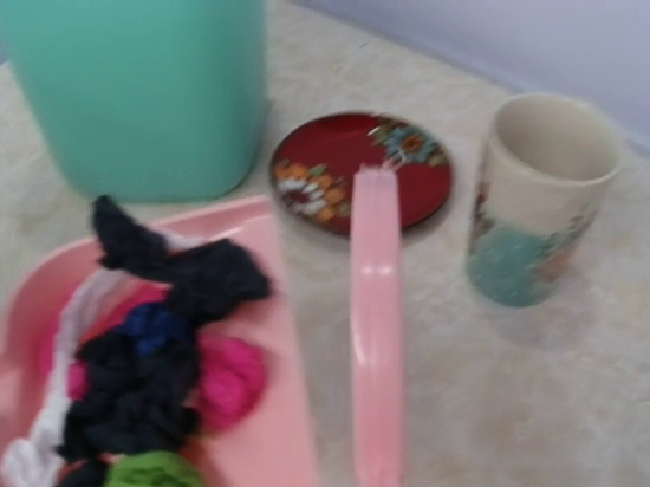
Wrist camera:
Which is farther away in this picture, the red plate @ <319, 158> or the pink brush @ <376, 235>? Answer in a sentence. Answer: Measured from the camera, the farther of the red plate @ <319, 158> and the pink brush @ <376, 235> is the red plate.
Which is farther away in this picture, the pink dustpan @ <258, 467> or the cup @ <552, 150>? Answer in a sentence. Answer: Measured from the camera, the farther of the pink dustpan @ <258, 467> and the cup @ <552, 150> is the cup.
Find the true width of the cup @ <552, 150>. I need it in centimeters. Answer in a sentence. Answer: Side to side, the width of the cup @ <552, 150> is about 8.0cm.
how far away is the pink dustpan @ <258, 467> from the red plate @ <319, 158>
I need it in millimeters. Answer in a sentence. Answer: As the crow flies, the red plate @ <319, 158> to the pink dustpan @ <258, 467> is 376mm.
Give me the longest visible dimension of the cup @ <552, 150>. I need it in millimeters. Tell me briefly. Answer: Lengthwise, the cup @ <552, 150> comes in at around 156mm.
